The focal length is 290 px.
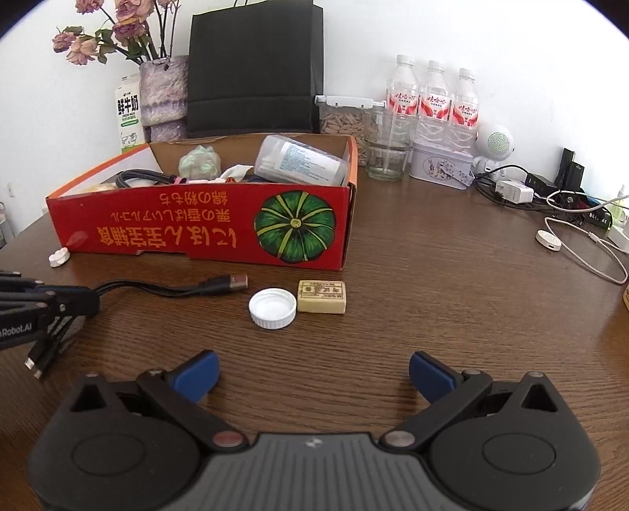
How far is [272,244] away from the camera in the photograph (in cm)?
22.1

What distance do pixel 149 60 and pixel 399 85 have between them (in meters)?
0.509

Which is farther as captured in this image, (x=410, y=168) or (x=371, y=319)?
(x=410, y=168)

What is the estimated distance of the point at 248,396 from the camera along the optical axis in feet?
0.471

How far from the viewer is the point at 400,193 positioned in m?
0.391

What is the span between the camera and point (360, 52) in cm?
44.2

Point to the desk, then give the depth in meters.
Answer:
(433,299), 0.210 meters

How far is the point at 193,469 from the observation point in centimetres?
4.4

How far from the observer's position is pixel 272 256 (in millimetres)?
228

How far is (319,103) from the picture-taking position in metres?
0.434

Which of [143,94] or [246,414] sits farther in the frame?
[143,94]

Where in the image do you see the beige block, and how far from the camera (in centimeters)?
(322,302), 18.8 centimeters

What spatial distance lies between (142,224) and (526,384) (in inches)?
10.87

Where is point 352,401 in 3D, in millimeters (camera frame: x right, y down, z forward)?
(19, 62, 144)

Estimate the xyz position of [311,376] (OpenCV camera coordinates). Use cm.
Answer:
(-0.2, 5.1, 15.6)

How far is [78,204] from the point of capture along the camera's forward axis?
208 mm

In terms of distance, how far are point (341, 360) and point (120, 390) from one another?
12.1 centimetres

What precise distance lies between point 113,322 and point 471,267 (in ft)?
1.009

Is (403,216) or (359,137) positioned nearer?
(403,216)
